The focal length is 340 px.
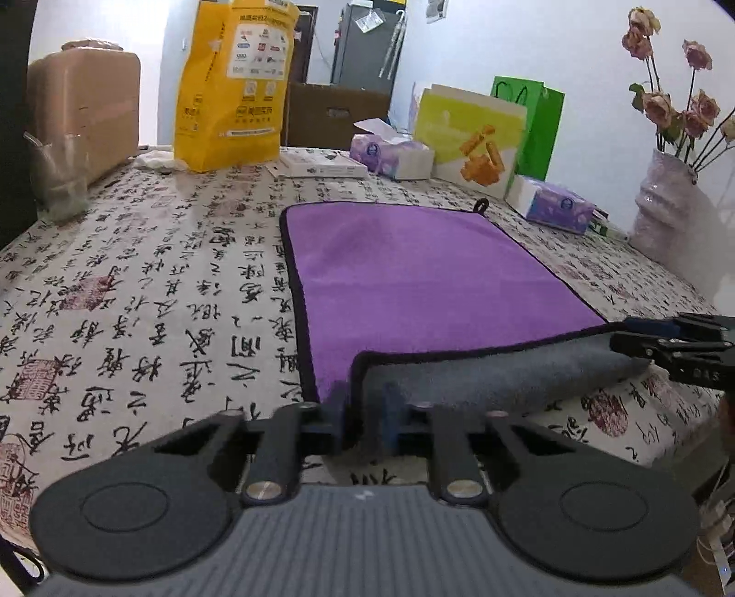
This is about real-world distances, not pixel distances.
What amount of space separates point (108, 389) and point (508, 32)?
177.3 centimetres

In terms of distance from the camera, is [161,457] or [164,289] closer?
[161,457]

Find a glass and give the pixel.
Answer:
[60, 184]

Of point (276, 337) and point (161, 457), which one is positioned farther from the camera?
point (276, 337)

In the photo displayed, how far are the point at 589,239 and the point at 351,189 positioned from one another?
43.9 centimetres

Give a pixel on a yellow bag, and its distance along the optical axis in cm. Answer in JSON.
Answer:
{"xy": [234, 87], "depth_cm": 41.8}

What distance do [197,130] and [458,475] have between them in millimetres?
583

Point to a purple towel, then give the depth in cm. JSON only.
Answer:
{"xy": [414, 271], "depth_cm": 29.1}

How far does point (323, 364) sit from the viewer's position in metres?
0.186

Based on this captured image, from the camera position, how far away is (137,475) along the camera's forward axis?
0.176 feet

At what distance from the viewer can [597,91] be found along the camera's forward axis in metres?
0.728

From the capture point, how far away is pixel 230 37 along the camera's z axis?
0.371 metres

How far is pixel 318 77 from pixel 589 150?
4.230 meters

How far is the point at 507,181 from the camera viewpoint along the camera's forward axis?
0.587m

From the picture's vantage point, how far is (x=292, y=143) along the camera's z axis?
1200mm

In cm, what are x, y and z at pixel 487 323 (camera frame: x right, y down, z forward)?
(9.1, 1.3, 24.6)

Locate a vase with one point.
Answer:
(662, 207)

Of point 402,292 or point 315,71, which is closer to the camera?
point 402,292

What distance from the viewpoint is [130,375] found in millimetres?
156

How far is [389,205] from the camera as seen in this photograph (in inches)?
16.80

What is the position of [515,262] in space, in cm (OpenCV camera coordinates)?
(16.3, -4.7, 34.9)
